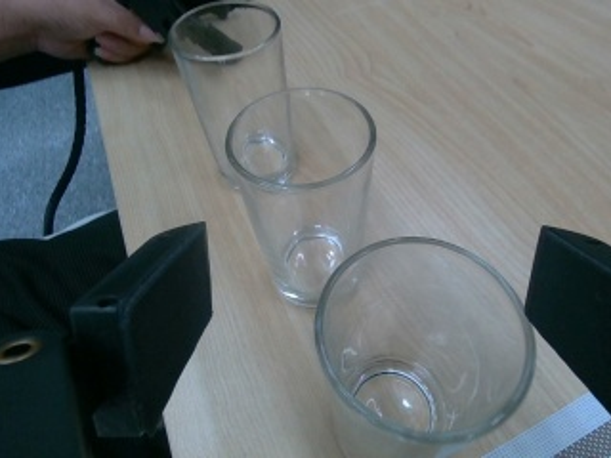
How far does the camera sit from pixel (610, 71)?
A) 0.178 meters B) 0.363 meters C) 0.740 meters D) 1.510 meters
B)
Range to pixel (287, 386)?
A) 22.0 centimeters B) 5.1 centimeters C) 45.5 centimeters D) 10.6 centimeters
A)
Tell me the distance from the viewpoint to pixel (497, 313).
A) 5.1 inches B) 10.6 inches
A)
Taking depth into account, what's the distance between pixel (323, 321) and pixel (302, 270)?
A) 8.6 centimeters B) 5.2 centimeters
A)
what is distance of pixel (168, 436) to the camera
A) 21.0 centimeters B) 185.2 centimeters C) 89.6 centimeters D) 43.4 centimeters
A)
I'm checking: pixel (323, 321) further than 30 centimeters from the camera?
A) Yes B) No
B)
